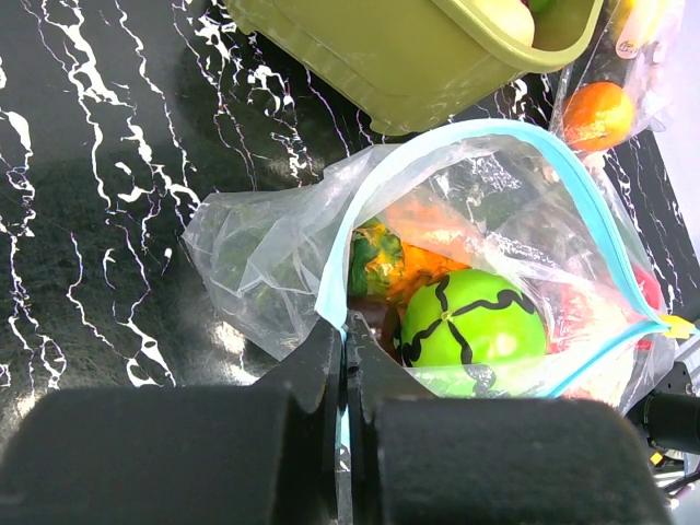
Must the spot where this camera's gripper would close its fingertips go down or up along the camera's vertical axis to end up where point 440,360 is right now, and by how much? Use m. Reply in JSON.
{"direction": "down", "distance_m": 0.031}

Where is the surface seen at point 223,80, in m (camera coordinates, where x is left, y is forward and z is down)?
(0.104, 0.346, -0.152)

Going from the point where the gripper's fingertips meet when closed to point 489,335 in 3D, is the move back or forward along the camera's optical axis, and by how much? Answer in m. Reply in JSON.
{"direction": "forward", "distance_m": 0.072}

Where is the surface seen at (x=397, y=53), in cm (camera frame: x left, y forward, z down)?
(-3.2, 29.4, -14.8)

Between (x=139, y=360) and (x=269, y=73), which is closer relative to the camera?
(x=139, y=360)

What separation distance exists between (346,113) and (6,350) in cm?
31.4

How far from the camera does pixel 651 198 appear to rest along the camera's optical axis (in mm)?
600

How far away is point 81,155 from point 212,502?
12.99 inches

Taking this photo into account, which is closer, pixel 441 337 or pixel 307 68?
pixel 441 337

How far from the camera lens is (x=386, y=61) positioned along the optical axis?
0.307 m

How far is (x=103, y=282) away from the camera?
0.286 m

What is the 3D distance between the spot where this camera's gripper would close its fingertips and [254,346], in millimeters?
194

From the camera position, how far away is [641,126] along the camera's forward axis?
503mm

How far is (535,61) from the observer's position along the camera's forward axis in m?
0.260

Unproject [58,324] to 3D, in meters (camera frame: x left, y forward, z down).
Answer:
(0.189, 0.271, 0.037)

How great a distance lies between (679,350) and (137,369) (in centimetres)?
65.6

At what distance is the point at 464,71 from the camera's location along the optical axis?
0.287 meters

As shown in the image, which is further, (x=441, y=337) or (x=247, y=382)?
(x=247, y=382)

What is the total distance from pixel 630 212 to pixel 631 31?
230 millimetres

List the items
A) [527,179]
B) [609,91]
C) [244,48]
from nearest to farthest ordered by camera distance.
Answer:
[527,179] < [244,48] < [609,91]

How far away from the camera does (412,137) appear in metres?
0.422

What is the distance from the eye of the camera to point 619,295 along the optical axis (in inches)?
8.33

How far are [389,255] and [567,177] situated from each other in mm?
103

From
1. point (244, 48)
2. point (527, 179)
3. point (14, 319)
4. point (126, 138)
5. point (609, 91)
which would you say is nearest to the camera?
point (527, 179)

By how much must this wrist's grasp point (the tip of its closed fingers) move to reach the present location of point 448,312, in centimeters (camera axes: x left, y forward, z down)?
(-5.4, 8.1, 0.5)

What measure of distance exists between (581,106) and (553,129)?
0.118 ft

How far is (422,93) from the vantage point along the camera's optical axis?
32.5 centimetres
